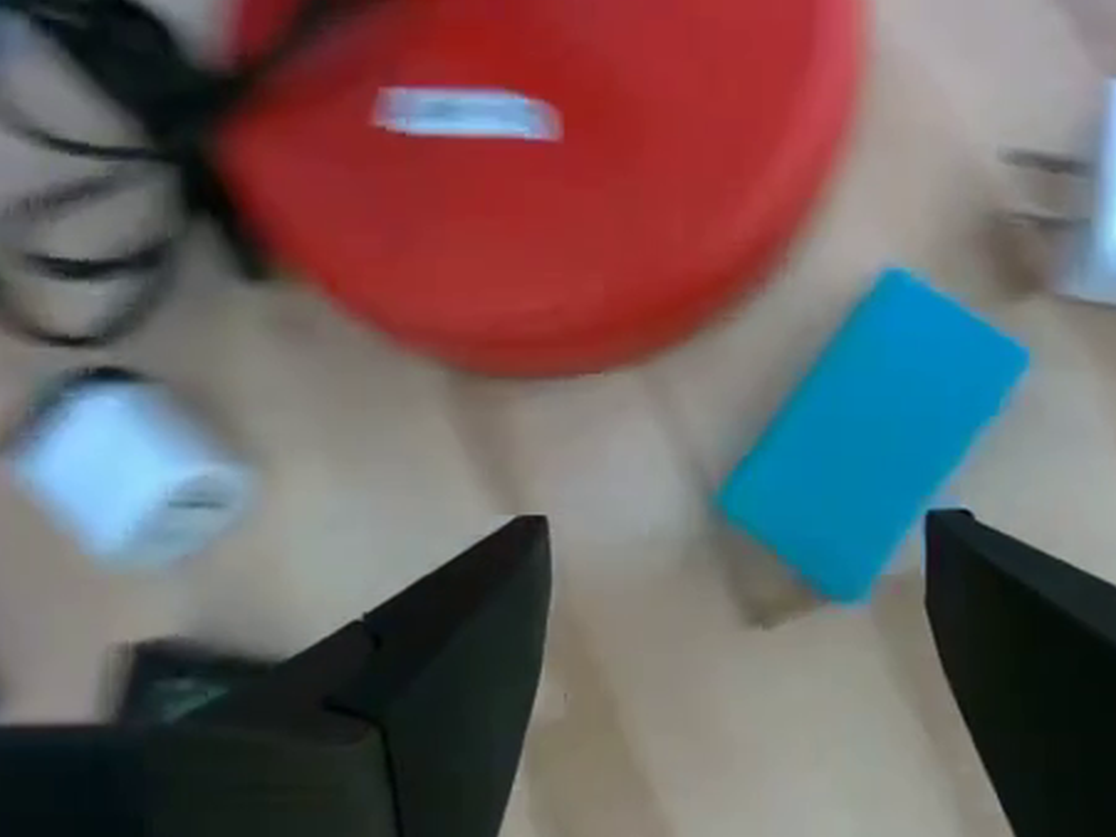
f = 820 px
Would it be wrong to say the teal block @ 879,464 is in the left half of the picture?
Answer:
yes
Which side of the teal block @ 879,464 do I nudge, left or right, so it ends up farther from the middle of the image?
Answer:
left
